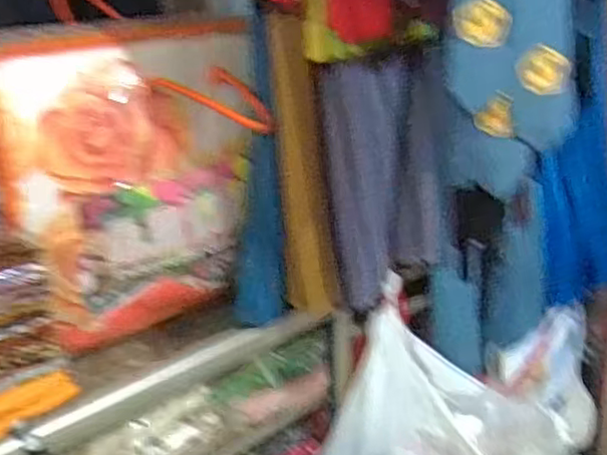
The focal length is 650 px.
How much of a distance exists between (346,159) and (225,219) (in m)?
0.208

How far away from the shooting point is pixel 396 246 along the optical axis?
1.155m

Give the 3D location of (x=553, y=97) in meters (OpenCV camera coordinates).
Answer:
(0.258, -0.134, 0.681)

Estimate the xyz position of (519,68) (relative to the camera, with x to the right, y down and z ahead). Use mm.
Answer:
(221, -163, 674)

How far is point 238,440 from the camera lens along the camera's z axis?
3.667ft

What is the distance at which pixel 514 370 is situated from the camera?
4.762 ft

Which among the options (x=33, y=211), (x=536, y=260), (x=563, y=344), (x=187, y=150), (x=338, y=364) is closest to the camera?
(x=33, y=211)

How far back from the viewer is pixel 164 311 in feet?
3.267

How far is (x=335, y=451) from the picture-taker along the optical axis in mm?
1173

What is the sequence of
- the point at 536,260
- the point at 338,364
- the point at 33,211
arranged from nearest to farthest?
the point at 33,211, the point at 338,364, the point at 536,260

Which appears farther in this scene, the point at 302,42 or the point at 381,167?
the point at 381,167

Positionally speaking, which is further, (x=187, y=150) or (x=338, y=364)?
(x=338, y=364)

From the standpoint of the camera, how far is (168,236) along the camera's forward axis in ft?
3.144

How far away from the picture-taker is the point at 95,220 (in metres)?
0.897

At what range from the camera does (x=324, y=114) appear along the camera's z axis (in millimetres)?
945

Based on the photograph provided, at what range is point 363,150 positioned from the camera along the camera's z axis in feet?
3.260

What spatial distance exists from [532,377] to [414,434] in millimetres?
532

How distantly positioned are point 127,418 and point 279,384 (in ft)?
0.901

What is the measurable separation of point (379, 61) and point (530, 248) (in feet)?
2.036

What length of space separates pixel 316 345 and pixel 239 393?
157 mm

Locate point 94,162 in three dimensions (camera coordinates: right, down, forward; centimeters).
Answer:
(-28.6, -8.9, 88.4)

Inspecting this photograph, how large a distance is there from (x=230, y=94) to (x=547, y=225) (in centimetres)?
80.9

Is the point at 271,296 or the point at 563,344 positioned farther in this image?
the point at 563,344
